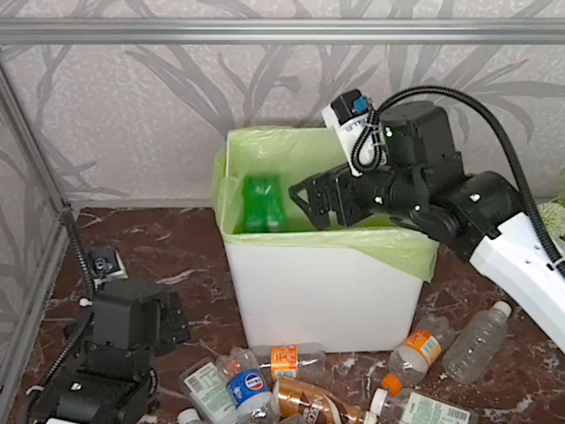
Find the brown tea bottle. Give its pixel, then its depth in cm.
(293, 395), 89.8 cm
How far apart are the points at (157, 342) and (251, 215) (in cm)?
26.5
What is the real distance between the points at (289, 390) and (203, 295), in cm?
29.5
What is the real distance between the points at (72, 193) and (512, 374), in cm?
94.5
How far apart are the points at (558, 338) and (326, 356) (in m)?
0.489
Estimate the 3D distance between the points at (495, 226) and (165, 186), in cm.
85.6
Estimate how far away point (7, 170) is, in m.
1.103
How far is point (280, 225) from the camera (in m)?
0.902
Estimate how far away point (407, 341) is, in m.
0.984
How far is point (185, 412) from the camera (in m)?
0.906
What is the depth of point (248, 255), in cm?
79.1
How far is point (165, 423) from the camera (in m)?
0.933
